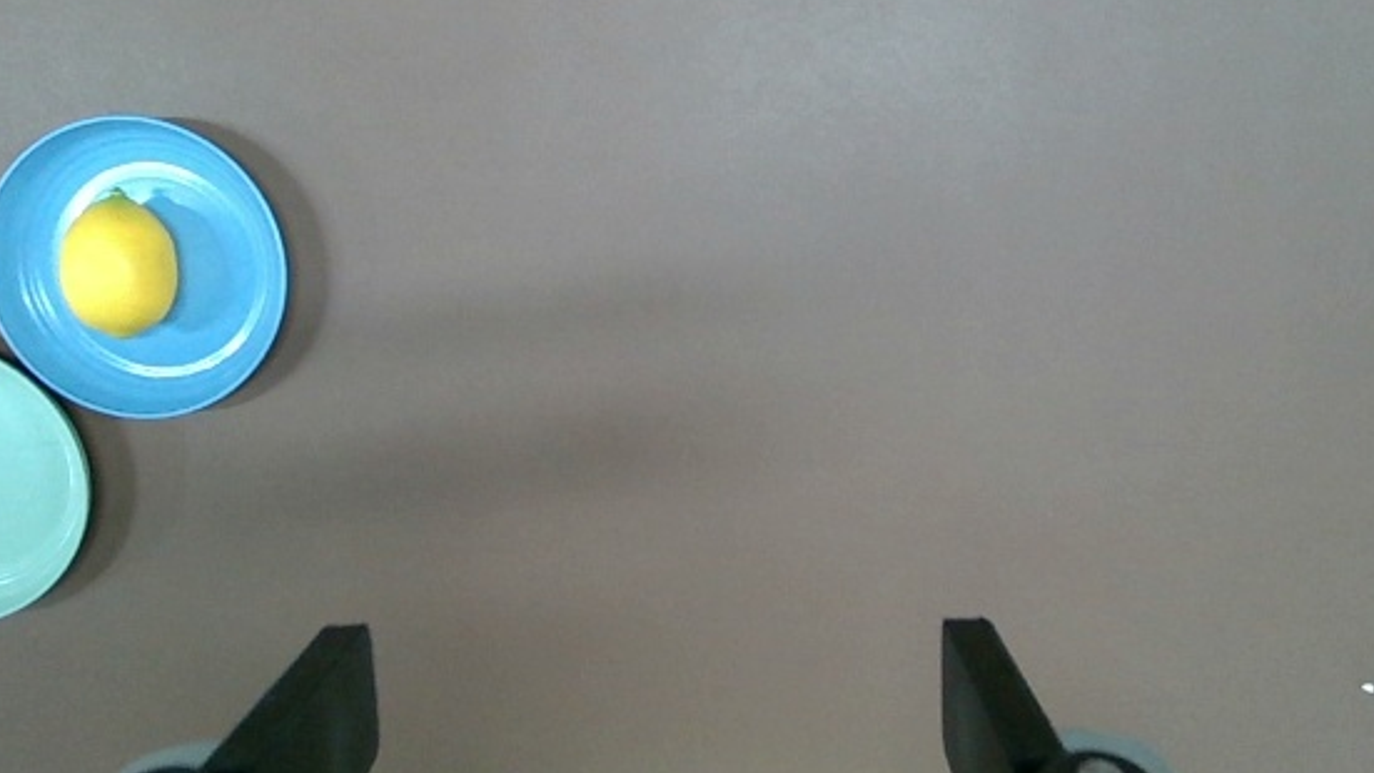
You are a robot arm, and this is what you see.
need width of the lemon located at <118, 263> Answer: approx. 7.6 cm
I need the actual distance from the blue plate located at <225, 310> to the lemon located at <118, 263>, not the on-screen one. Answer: approx. 7.3 cm
